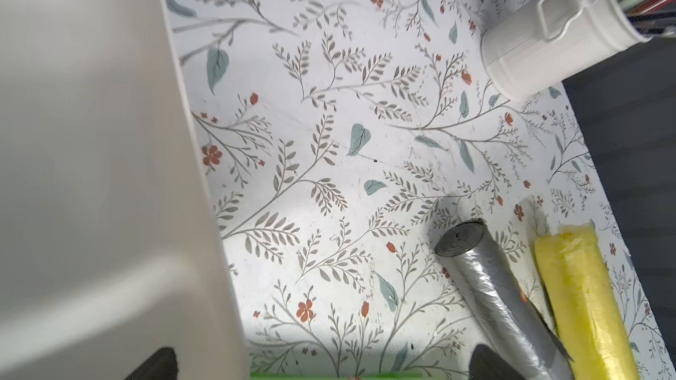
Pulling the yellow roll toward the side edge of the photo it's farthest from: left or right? left
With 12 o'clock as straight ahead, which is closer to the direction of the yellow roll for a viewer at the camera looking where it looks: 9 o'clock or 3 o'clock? 3 o'clock
